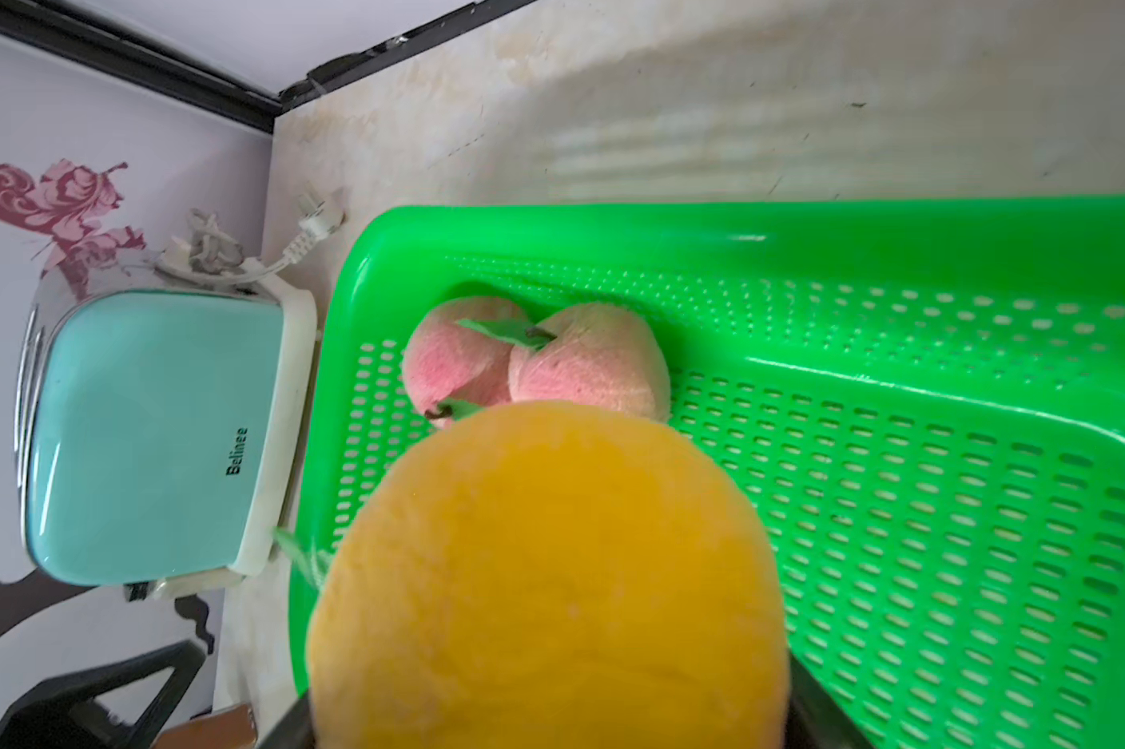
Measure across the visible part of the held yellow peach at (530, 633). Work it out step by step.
Physical size ≈ 6.6 cm
Edge pixels: (308, 633), (785, 633)
Size in the image = 785 − 308 = 477 px
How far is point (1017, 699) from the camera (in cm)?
17.6
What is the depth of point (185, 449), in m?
0.463
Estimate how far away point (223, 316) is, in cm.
45.3
